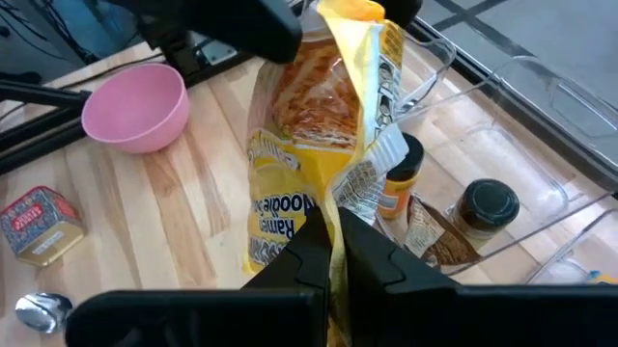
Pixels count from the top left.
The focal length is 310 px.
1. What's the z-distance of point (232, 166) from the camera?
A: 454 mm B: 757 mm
A: 454 mm
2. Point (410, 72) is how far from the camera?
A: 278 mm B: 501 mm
B: 501 mm
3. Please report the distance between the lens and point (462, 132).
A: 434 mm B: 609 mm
A: 434 mm
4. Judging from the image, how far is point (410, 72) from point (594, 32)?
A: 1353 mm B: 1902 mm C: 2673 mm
B: 1902 mm
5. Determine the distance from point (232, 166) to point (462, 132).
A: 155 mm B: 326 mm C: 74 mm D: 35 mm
B: 326 mm
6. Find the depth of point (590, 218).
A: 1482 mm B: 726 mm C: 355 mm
C: 355 mm
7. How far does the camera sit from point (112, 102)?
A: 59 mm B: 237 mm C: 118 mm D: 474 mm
D: 474 mm
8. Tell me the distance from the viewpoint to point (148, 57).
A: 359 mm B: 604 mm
B: 604 mm
